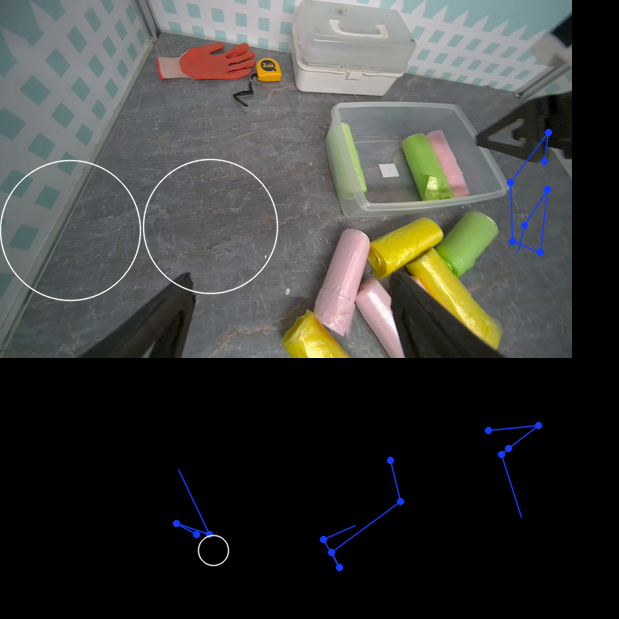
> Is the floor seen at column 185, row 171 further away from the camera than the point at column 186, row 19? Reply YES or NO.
NO
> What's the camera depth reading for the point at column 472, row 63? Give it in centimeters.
62.2 cm from the camera.
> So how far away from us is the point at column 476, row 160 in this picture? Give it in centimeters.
That's 39.5 cm.
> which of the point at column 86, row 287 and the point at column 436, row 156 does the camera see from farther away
The point at column 436, row 156, it's more distant.
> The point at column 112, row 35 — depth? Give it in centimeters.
The point at column 112, row 35 sits about 43.6 cm away.
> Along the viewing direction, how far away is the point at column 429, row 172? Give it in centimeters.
39.9 cm, roughly.
